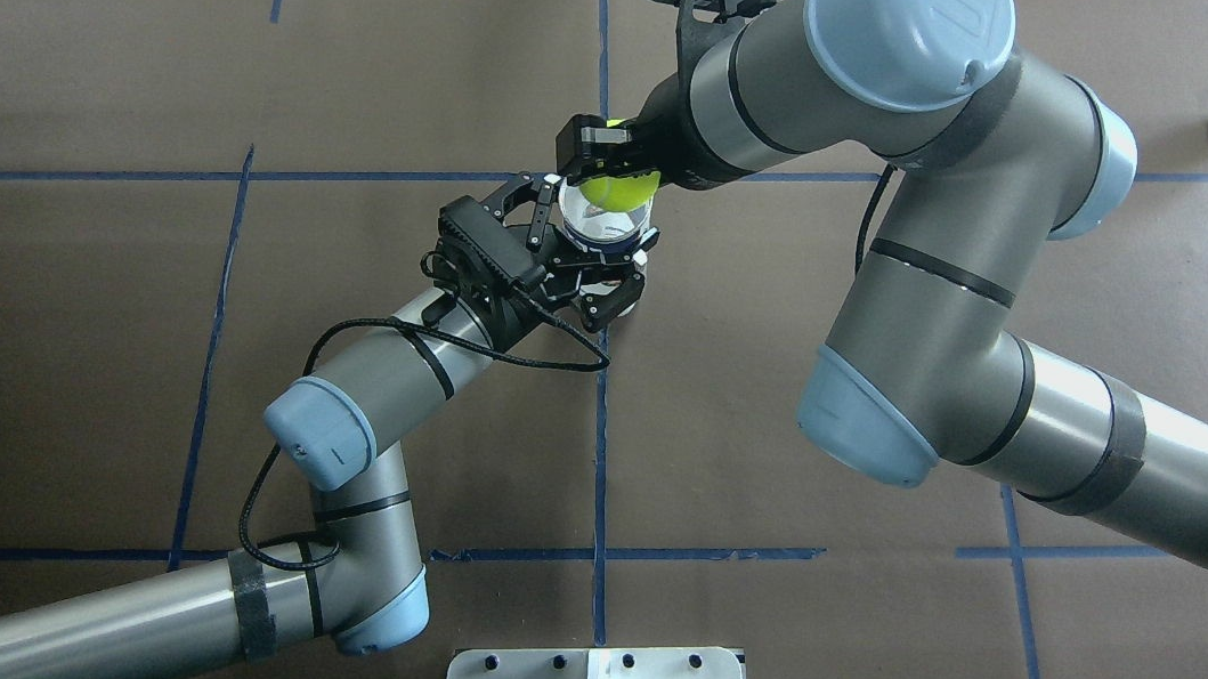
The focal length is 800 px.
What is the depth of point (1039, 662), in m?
0.73
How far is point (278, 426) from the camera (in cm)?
52.2
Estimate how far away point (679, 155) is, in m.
0.47
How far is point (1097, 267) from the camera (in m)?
0.86
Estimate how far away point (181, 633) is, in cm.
54.5
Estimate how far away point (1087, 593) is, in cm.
75.0
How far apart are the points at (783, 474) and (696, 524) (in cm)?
10.0
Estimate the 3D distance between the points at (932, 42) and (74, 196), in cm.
92.7
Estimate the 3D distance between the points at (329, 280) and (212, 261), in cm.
12.7
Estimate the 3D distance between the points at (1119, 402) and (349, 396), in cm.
45.3
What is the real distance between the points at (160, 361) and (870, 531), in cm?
73.1
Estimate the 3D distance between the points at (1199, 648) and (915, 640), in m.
0.26
